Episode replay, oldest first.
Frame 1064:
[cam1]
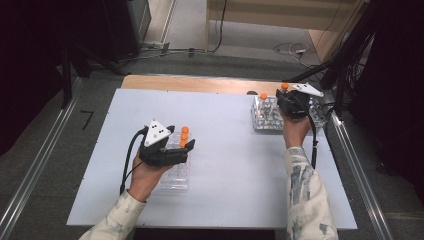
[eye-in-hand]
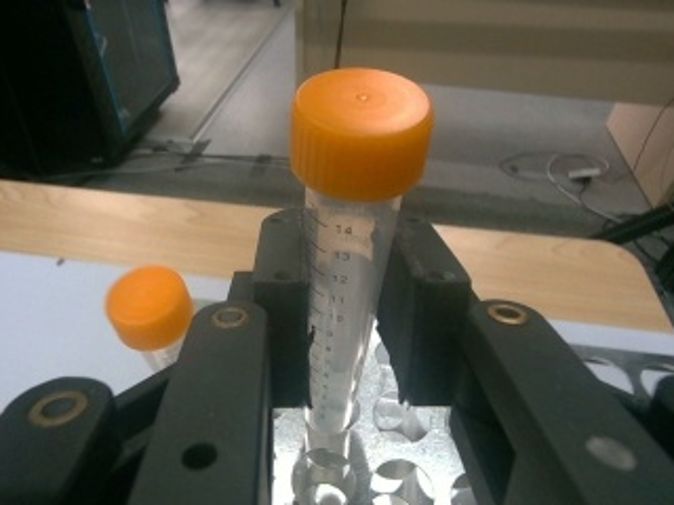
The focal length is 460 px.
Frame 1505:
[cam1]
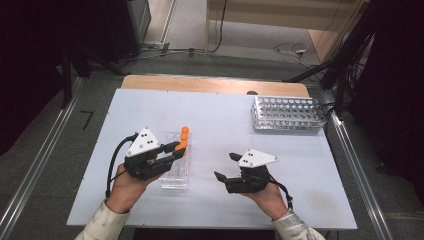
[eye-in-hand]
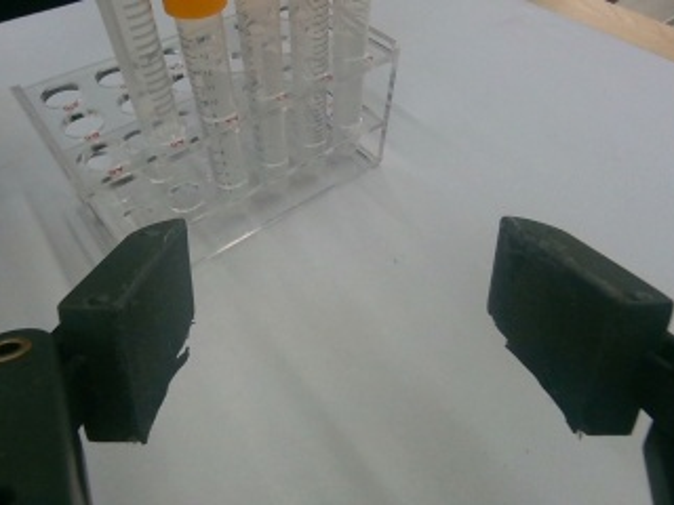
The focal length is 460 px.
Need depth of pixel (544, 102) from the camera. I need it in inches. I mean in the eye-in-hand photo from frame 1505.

12.3

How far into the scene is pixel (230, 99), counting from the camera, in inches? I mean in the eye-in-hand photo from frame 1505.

7.1

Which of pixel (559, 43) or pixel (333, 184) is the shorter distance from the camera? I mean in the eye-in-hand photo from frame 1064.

pixel (333, 184)

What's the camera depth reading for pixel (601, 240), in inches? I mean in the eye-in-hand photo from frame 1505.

9.5

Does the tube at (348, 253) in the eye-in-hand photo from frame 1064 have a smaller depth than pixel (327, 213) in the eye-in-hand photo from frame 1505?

Yes.

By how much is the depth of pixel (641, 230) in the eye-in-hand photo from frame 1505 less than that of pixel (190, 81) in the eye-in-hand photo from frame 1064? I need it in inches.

72.4

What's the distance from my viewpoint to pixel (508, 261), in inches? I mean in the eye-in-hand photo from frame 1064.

13.5

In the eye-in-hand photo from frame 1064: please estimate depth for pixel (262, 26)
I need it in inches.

105.4

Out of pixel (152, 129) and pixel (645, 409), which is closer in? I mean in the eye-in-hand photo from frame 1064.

pixel (645, 409)

